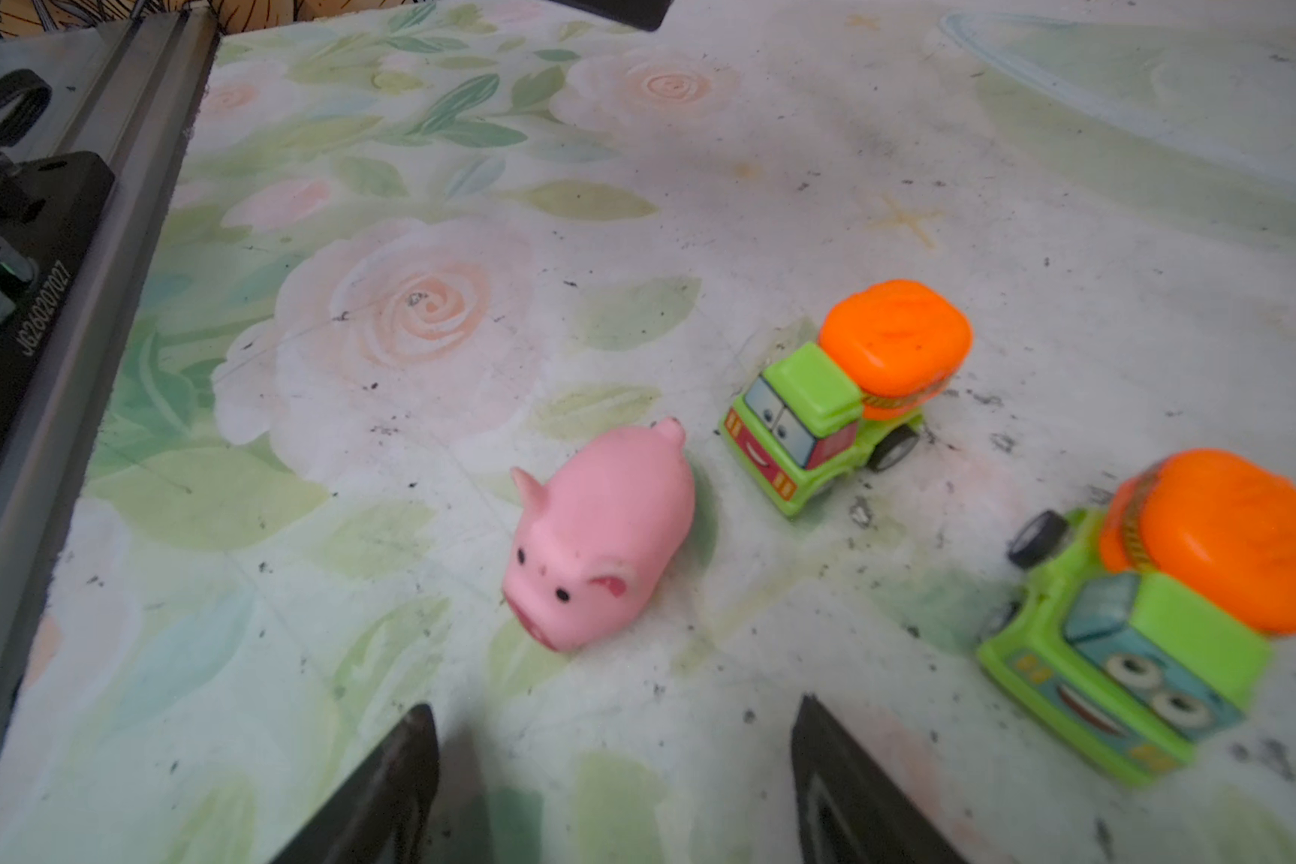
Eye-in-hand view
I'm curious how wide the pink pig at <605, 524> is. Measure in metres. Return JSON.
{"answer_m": 0.041}
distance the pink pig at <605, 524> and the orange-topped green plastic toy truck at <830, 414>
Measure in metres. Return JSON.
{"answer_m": 0.051}
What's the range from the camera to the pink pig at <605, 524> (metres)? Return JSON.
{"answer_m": 0.097}
